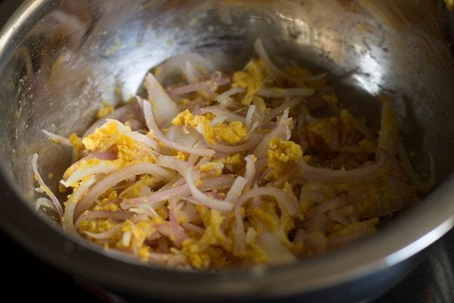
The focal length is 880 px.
Q1. What does the onion and flour mixture located at (232,170) measure lengthwise, in cm? No need to be exact. Number only.
A1. 16

Q2. Depth estimate for the onion and flour mixture located at (232,170), please. Use cm. No need to be exact. Number only.
A2. 35

